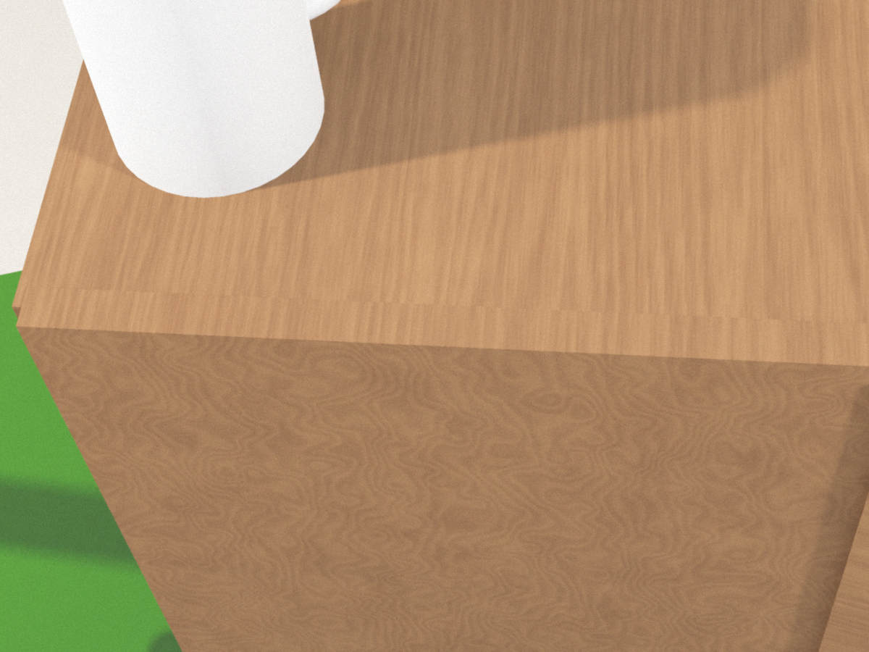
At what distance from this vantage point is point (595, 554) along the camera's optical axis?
630 mm

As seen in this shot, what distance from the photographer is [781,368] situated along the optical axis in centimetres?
50.8

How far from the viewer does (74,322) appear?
53.2cm

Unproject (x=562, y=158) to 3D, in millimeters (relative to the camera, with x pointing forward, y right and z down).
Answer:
(555, 43, -56)

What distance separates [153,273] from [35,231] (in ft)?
0.152

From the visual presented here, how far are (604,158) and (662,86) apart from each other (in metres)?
0.037

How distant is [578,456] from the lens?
56.7 cm

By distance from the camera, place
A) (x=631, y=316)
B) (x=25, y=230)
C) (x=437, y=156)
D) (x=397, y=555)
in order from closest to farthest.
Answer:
(x=631, y=316), (x=437, y=156), (x=397, y=555), (x=25, y=230)

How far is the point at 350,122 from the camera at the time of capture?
22.46 inches

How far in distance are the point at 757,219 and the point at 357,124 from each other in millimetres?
140

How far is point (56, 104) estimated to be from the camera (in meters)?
2.507

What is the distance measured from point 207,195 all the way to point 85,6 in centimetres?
8.6

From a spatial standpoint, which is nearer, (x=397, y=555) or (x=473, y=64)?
(x=473, y=64)

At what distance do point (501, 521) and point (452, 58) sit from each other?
17.0cm

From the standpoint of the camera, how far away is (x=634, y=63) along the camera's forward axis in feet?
1.891

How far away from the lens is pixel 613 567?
63.8 centimetres

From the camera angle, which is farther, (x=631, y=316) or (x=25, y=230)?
(x=25, y=230)

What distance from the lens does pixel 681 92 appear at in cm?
56.8

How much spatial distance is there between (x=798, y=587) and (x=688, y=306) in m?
0.169

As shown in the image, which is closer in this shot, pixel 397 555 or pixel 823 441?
pixel 823 441

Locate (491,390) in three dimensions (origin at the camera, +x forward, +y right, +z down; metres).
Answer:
(0.536, 0.018, 0.021)

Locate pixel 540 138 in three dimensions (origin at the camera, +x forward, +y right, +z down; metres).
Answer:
(0.561, 0.036, -0.063)

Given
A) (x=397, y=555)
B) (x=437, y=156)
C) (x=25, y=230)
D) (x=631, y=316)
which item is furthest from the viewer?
(x=25, y=230)
